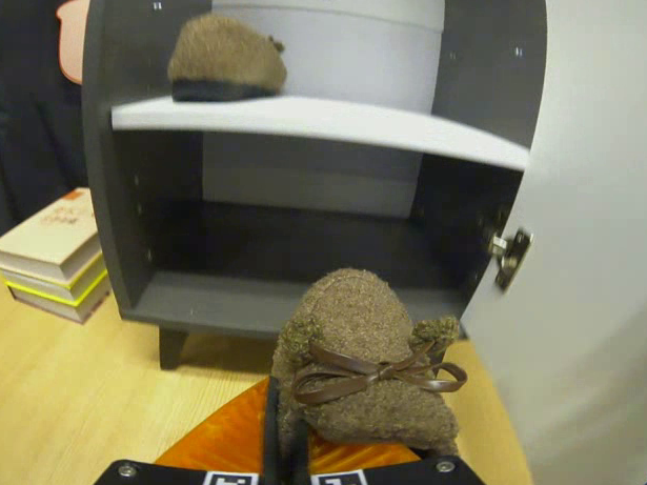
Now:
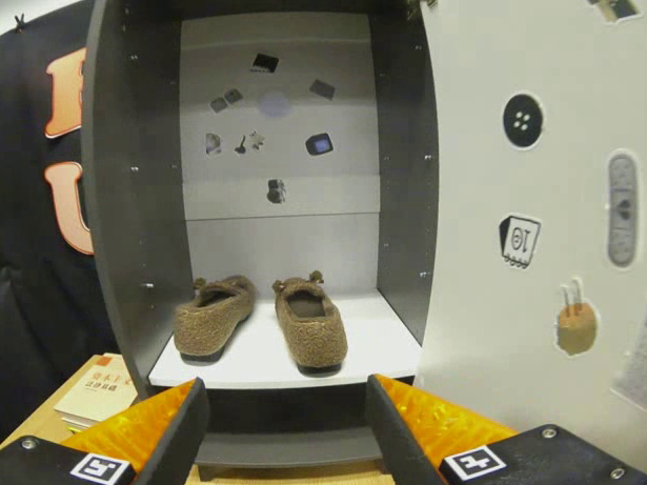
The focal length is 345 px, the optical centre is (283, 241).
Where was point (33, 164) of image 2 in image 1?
[46, 9]
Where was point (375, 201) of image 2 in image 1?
[438, 20]
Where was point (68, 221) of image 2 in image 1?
[70, 51]
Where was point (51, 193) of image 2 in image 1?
[58, 29]
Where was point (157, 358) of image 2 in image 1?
[137, 104]
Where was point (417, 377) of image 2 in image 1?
[525, 165]
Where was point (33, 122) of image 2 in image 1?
out of view
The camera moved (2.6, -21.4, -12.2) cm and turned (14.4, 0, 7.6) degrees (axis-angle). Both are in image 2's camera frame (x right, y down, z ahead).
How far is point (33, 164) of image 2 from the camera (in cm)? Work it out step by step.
Same point in image 1: (46, 9)
Lens distortion: too large to triangulate
Depth ≈ 74.8 cm
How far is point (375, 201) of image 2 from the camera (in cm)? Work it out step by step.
Same point in image 1: (438, 20)
Lens distortion: too large to triangulate
Depth ≈ 58.1 cm
